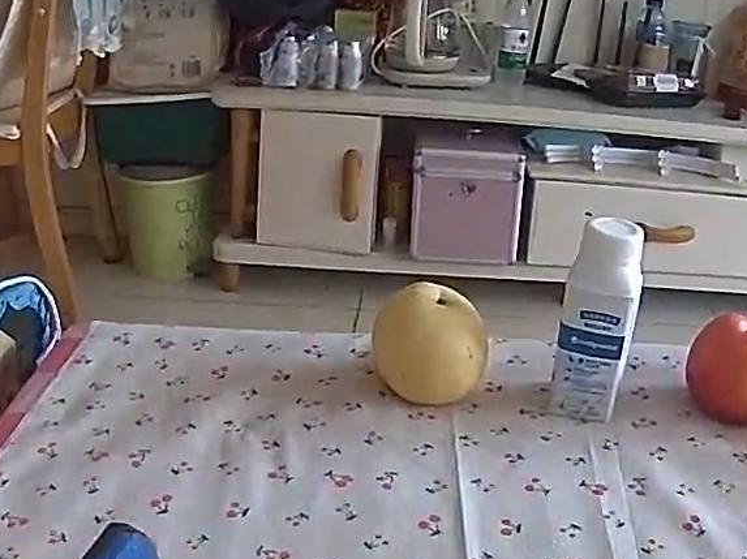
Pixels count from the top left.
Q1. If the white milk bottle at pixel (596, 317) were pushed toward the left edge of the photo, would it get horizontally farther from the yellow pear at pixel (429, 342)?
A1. No.

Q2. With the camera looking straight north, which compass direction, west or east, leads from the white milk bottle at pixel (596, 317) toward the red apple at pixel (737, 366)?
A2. East.

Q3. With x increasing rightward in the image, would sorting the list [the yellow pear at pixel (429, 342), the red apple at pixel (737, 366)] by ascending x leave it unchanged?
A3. Yes.

